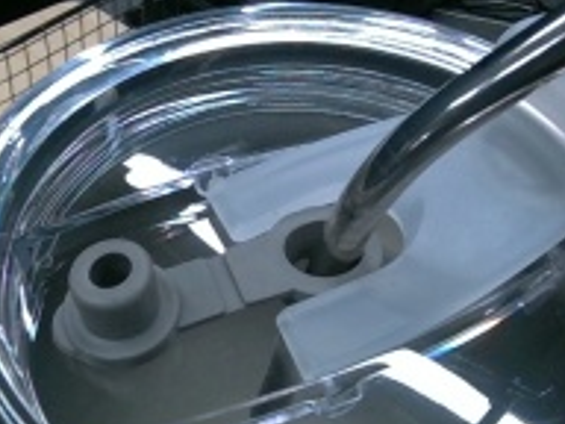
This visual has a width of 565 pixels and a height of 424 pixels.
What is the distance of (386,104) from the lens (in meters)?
0.116

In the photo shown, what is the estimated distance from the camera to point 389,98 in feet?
0.379

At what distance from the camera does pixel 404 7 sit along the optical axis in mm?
1683

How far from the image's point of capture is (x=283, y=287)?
0.255 feet

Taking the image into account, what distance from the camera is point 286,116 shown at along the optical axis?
0.114 meters

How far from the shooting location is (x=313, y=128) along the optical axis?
0.380 ft
